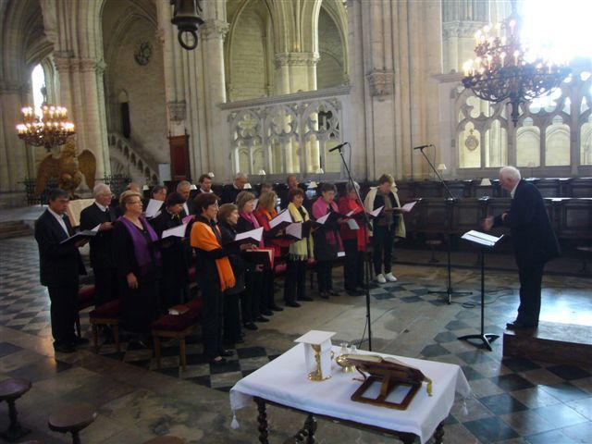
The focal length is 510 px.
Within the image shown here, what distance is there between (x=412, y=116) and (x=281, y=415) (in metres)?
8.60

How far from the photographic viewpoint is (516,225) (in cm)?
452

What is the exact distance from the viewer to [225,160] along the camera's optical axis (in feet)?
46.0

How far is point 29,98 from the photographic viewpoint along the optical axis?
76.8ft

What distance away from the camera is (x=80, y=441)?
320 centimetres

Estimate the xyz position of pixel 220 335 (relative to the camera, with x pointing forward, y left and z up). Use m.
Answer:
(4.82, 0.71, -1.07)

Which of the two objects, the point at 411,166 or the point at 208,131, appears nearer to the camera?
the point at 411,166

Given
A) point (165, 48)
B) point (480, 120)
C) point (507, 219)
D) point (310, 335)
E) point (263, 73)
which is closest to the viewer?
point (310, 335)

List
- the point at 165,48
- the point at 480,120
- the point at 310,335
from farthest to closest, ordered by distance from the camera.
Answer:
the point at 165,48 → the point at 480,120 → the point at 310,335

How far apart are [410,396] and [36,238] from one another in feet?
13.7

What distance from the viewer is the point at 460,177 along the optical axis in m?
11.2

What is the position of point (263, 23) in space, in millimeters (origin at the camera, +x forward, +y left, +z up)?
(22609, 1454, 8788)

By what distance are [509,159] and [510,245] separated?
92.8 inches

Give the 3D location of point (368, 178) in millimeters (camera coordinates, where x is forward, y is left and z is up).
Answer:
(11531, -1640, 993)

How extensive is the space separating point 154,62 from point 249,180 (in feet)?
44.1

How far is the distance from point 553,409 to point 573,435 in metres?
0.35

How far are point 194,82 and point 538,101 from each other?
1083 centimetres

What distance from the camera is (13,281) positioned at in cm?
869

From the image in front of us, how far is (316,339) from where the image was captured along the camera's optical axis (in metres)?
2.67

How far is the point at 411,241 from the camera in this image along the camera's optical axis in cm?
1000

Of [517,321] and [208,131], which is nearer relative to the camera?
[517,321]

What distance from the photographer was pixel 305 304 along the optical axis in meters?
6.50
